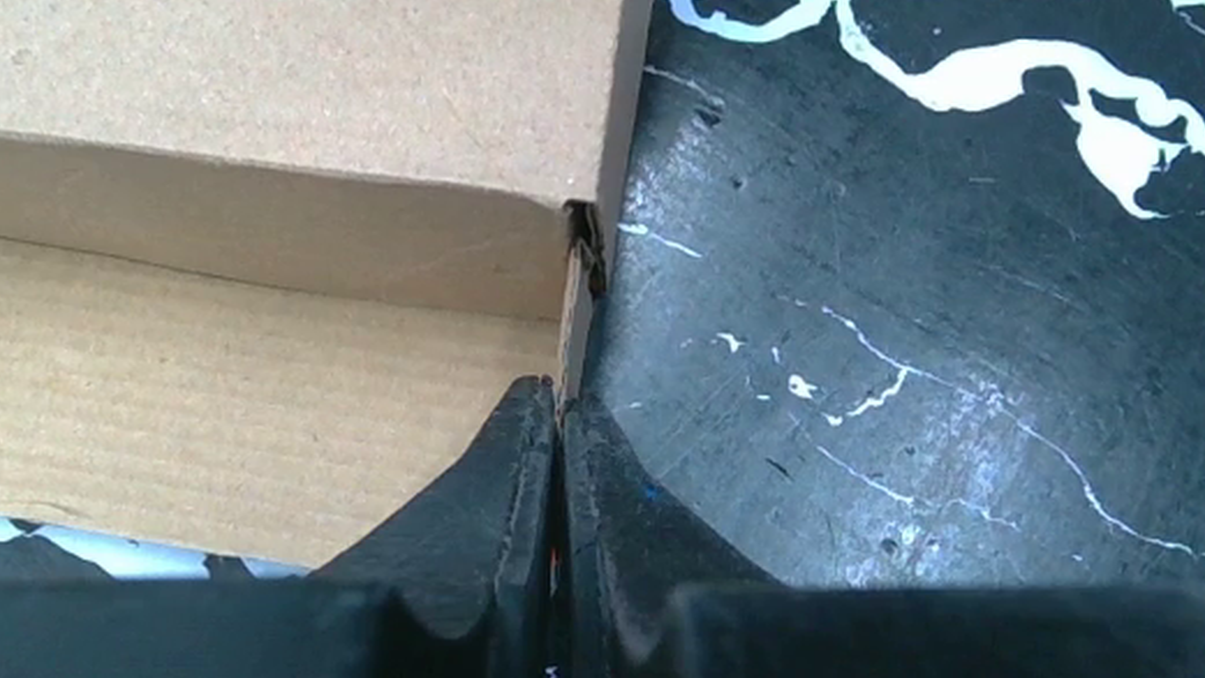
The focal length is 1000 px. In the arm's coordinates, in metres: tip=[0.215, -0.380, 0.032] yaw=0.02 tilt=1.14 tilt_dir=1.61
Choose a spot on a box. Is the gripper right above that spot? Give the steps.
Box: pixel (146, 135)
Spot straight below the gripper: (562, 420)
Offset right in the image ≈ -0.048 m
Offset up in the image ≈ 0.029 m
Image right, in the arm's axes = (cos(yaw), sin(yaw)) = (cos(0.02), sin(0.02)) = (1.000, 0.020)
Image up, in the arm's axes = (-sin(yaw), cos(yaw)) = (-0.020, 1.000)
Move = offset right × image right + offset up × image up = -0.048 × (1.000, 0.020) + 0.029 × (-0.020, 1.000) = (-0.049, 0.028) m
New position = tip + move = (0.215, -0.380) + (-0.049, 0.028) = (0.166, -0.352) m
Distance to move = √((-0.049)² + 0.028²) = 0.056 m
Lined up (within 0.02 m)? 0.056 ≥ 0.02, so no
